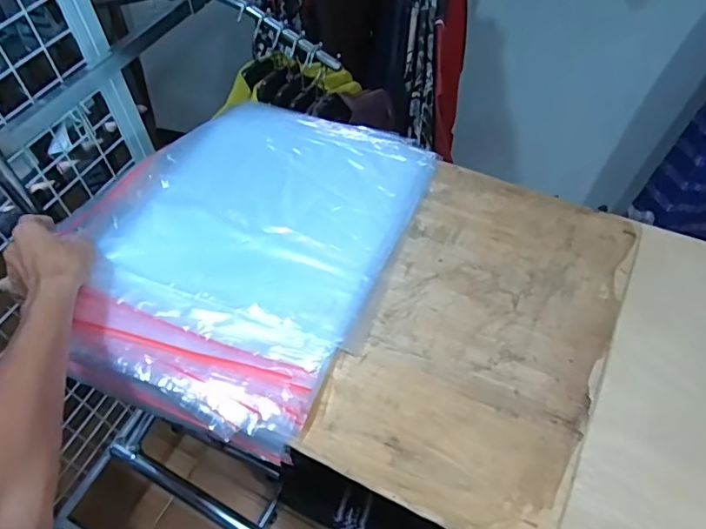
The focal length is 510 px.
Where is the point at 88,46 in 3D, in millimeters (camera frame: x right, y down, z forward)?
(-386, -318, 743)

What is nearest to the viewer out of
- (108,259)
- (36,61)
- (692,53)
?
(108,259)

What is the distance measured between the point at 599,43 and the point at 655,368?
1.268 metres

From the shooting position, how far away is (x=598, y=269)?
0.589 meters

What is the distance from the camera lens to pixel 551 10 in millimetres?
1456

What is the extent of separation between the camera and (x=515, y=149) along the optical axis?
5.465 ft

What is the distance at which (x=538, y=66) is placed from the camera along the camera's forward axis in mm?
1551

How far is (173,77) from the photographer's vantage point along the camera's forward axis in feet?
6.735

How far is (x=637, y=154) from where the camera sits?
5.142 feet

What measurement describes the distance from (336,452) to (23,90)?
64.1 cm

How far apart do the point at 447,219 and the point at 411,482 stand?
315mm

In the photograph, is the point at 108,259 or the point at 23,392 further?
the point at 108,259

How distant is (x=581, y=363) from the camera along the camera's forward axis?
1.723ft

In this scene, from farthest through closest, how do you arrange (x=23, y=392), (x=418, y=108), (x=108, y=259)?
1. (x=418, y=108)
2. (x=108, y=259)
3. (x=23, y=392)

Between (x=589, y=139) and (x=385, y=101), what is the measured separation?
90.1cm

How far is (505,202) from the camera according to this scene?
646 millimetres

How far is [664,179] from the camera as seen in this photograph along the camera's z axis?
138.5 cm

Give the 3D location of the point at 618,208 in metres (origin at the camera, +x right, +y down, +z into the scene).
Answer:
(0.859, -0.181, 1.646)

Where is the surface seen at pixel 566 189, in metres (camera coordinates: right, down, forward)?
(0.698, -0.246, 1.665)

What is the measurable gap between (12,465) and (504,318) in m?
0.455

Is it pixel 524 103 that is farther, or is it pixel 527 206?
pixel 524 103

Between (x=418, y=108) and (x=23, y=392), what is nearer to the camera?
(x=23, y=392)

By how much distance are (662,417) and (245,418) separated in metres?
0.403
